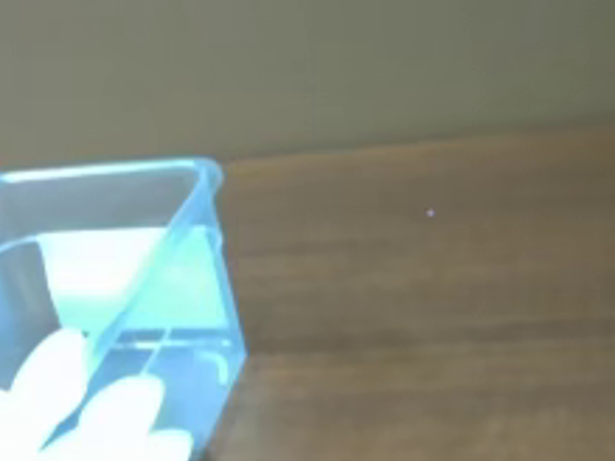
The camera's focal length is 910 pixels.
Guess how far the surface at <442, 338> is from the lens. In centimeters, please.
43.2 cm
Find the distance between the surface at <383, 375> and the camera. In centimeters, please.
42.0 cm
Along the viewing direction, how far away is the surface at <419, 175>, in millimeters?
587 mm
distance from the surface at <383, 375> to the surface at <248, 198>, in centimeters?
22.2 cm
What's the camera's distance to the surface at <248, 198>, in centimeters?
61.1 cm
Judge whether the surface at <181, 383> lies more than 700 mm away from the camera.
no
